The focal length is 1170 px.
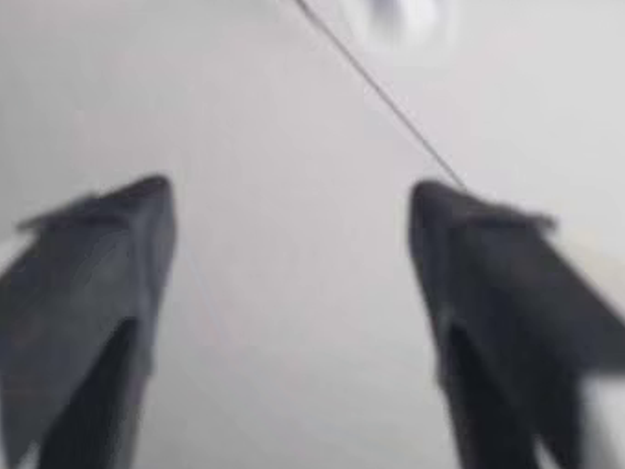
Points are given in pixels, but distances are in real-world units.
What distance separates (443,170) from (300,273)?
0.15 metres

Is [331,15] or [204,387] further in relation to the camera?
[331,15]

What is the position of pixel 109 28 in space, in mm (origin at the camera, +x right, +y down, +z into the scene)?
(-143, -145, 822)

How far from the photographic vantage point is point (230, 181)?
765mm

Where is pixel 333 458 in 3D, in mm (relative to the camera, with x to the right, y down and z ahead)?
(12, 126, 659)

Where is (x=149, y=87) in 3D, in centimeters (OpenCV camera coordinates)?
(-11.1, -10.1, 79.8)

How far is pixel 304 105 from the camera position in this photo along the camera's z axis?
824mm

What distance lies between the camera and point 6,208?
708 mm

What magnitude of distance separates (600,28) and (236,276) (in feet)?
1.43

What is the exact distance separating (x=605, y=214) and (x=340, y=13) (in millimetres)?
250

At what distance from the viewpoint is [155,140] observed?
0.77 metres

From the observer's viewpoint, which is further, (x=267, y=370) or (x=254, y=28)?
(x=254, y=28)

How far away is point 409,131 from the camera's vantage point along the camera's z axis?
837 millimetres

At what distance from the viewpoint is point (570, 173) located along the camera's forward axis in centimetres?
86.1

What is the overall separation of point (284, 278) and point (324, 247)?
0.128ft

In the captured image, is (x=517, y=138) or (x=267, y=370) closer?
(x=267, y=370)

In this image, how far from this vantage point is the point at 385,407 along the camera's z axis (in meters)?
0.69

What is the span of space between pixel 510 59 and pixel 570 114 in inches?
2.61

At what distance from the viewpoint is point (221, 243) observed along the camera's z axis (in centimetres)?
73.1

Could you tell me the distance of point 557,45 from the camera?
0.95m

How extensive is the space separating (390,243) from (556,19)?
0.32 meters
